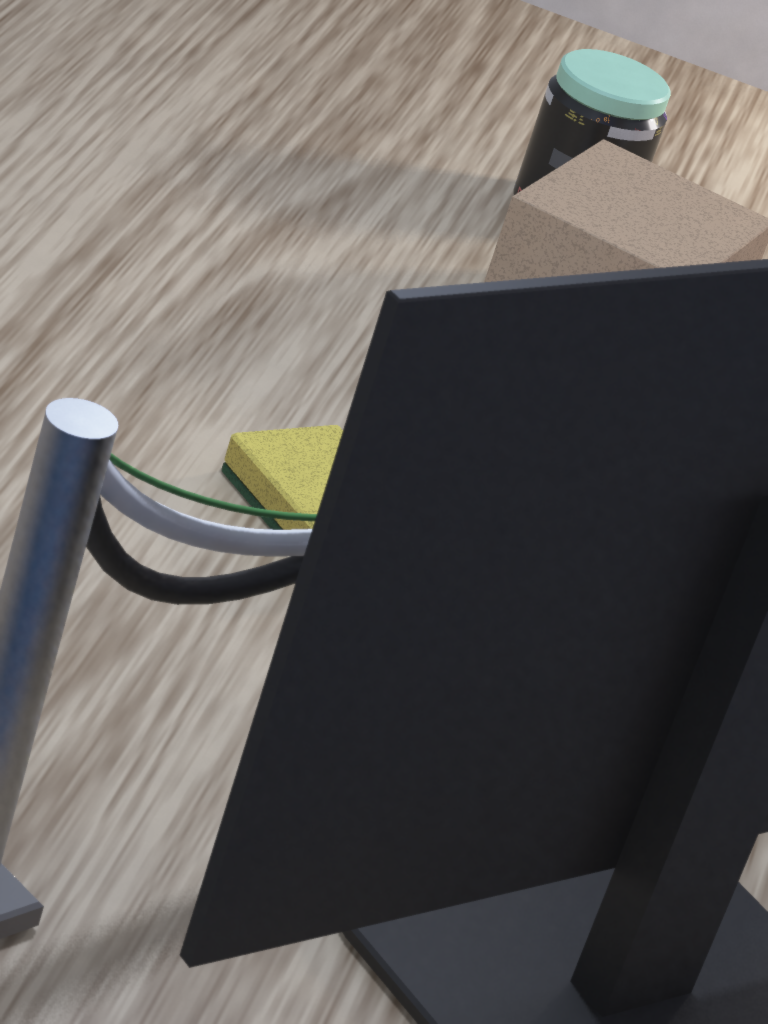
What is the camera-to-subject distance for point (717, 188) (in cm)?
227.8

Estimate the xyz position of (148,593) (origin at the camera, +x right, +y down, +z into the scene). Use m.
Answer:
(-0.101, 0.035, 1.338)

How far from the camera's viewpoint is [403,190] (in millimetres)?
2129

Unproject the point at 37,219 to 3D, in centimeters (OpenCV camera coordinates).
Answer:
(-21.5, -18.2, 194.8)

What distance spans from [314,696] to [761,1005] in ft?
1.176

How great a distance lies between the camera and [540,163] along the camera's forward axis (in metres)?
2.123

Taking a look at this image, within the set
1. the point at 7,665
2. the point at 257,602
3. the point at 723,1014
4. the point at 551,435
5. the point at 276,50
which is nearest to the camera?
the point at 551,435

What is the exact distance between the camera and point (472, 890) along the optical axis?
1.353 metres

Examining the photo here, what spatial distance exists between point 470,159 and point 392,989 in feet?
3.020

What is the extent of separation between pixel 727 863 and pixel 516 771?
140mm

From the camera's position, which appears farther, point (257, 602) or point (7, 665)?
point (257, 602)

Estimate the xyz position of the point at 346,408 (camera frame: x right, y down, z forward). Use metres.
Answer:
(-0.022, -0.061, 1.853)

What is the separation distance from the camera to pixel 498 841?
134.2 cm

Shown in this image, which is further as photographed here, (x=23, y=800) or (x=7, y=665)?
(x=23, y=800)

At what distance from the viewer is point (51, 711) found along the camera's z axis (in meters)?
1.521

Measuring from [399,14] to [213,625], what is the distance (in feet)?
2.926

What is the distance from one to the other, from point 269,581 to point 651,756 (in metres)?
0.186

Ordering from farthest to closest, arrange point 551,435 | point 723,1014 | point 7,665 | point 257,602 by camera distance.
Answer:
1. point 257,602
2. point 723,1014
3. point 7,665
4. point 551,435

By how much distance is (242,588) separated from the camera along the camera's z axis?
1.384m

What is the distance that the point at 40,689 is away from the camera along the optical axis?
130.9cm

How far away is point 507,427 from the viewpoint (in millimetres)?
1185

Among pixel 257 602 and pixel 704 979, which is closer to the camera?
pixel 704 979

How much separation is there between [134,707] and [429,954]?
212 millimetres
